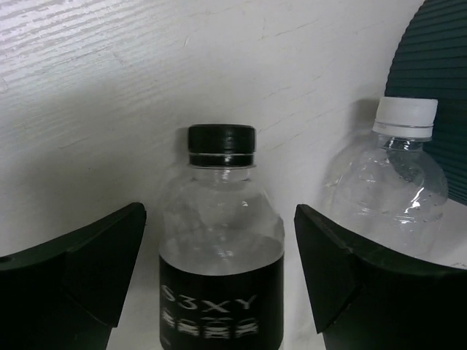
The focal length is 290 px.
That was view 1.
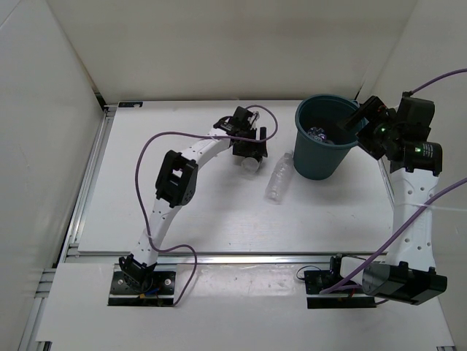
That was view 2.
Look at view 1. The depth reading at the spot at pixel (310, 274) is 12 cm.
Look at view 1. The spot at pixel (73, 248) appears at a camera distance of 9 cm.
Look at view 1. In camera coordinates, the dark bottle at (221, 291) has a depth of 10 cm.
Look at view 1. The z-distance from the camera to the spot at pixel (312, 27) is 16 cm.
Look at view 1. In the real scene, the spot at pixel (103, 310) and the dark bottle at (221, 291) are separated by 4 cm, point to point.
